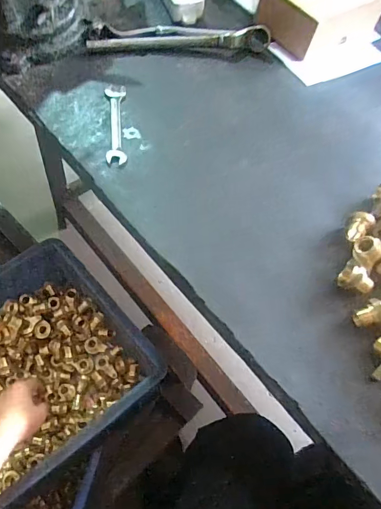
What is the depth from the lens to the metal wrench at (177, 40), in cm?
62.2
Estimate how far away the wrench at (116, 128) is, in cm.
56.5
